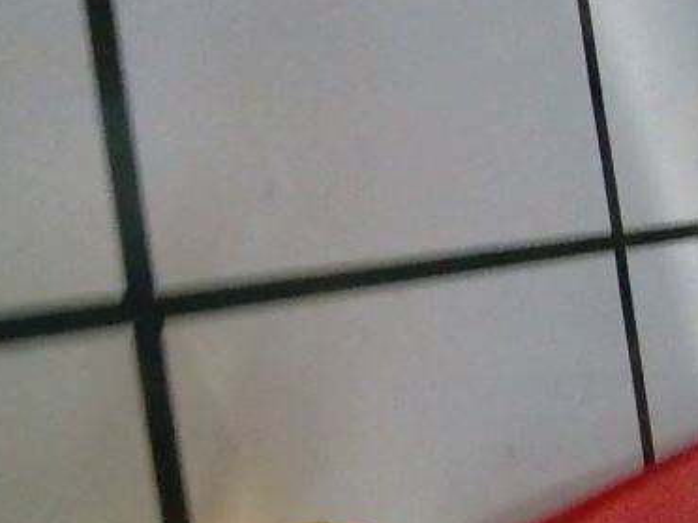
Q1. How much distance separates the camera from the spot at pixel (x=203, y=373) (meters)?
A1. around 0.092m

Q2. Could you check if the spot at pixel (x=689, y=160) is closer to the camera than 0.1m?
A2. no

